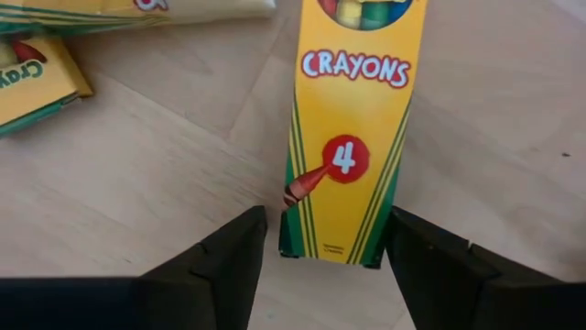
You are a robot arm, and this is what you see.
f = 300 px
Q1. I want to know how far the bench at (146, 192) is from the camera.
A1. 10.5 cm

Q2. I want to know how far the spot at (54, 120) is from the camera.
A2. 10.1 cm

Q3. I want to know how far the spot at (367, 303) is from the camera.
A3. 11.2 cm

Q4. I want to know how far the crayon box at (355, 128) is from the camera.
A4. 8.3 cm

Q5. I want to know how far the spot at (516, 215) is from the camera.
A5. 10.6 cm

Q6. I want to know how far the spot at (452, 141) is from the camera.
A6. 10.2 cm

